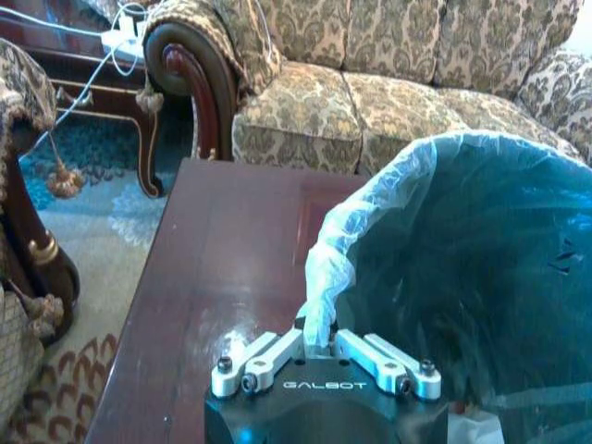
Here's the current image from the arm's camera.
[INFO] the point at (57, 41) depth (from camera): 113.2 cm
[INFO] the folded white liner near (356, 232) range from camera: 17.9 cm
[INFO] viewer distance to the point at (22, 282): 76.0 cm
[INFO] deeper object, the point at (282, 198) vs the point at (513, 21): the point at (513, 21)
